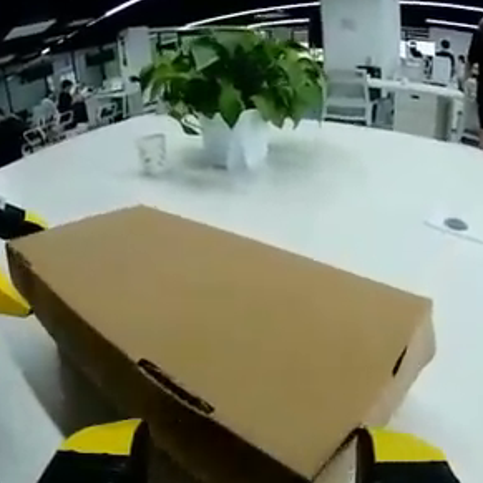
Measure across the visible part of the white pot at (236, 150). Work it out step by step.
True size ≈ 13.6 cm
Edges: (204, 146), (267, 137)
Size in the image = √((267 - 204)² + (146 - 137)²) = 64 px
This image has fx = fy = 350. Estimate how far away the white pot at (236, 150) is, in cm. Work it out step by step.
Distance from the camera = focal length × true size / size in the image = 350 × 13.6 / 64 = 74.4 cm
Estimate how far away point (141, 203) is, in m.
0.621
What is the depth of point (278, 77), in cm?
60.3
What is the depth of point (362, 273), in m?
0.387
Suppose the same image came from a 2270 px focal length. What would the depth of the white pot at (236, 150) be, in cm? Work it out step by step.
Distance from the camera = focal length × true size / size in the image = 2270 × 13.6 / 64 = 482.4 cm
